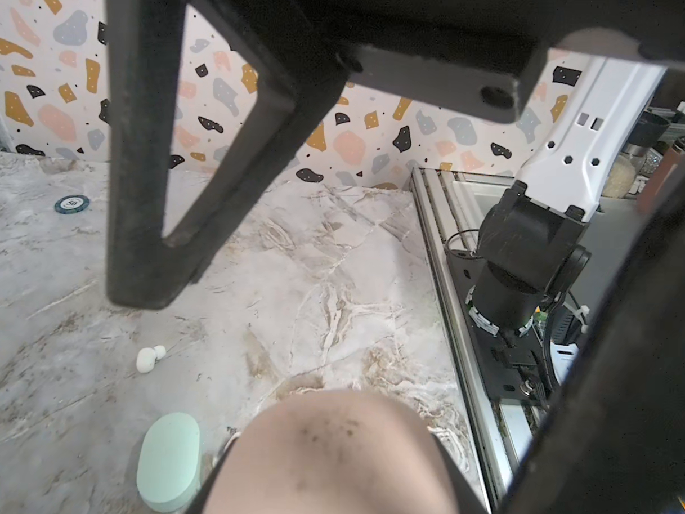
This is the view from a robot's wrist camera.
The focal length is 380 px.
Input: What's the depth of the spot at (92, 379) in this frame? (in centimetres)
Output: 33.2 cm
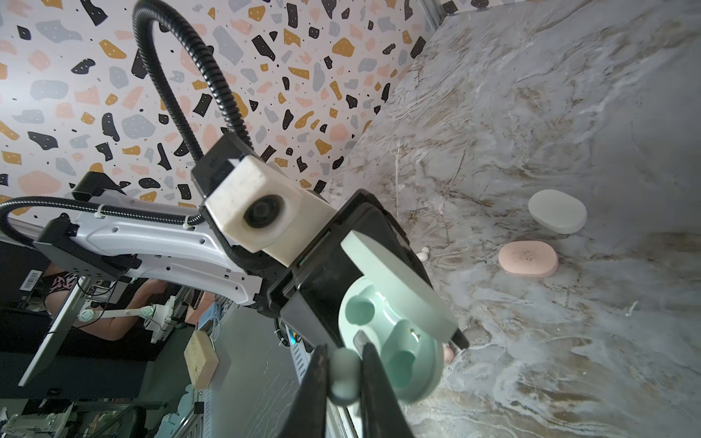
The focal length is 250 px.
Input: What's the depth of the spot at (573, 361) in this frame? (in centimetres)
Output: 25.8 cm
